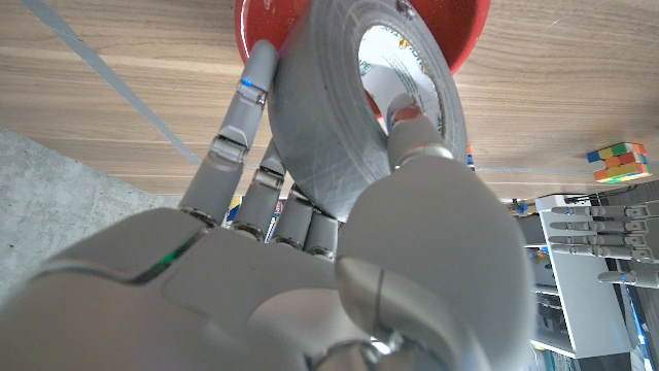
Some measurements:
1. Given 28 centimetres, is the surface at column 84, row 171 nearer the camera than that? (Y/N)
N
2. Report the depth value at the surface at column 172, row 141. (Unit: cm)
38.8 centimetres
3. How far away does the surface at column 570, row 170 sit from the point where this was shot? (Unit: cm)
57.8 centimetres
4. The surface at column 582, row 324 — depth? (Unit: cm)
147.7 centimetres
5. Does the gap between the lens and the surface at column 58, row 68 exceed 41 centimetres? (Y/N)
N
